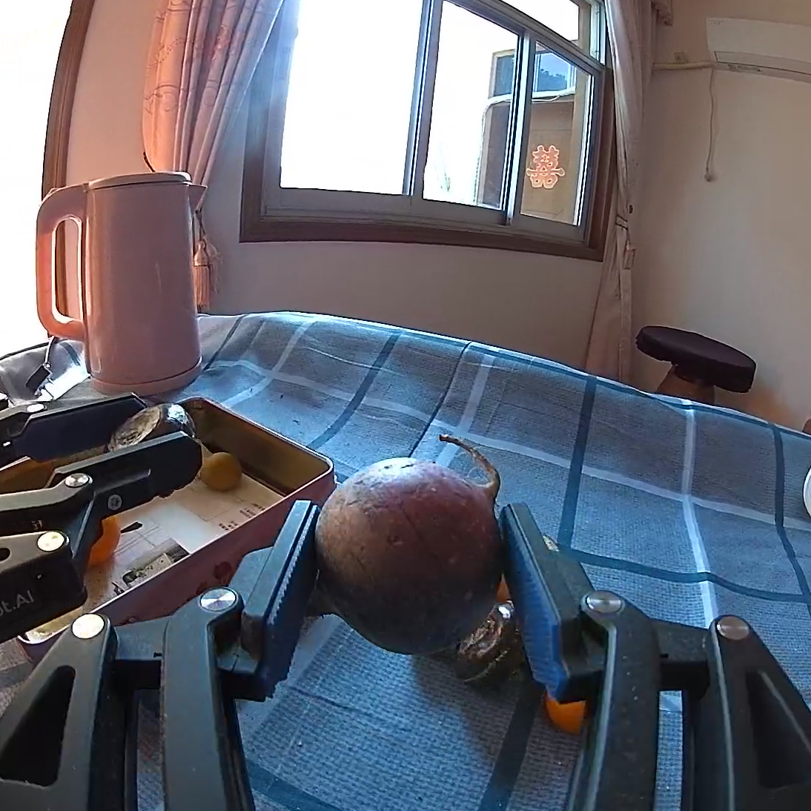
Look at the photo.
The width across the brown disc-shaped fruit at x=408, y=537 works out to 0.043m.
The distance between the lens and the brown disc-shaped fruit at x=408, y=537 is 0.092m.
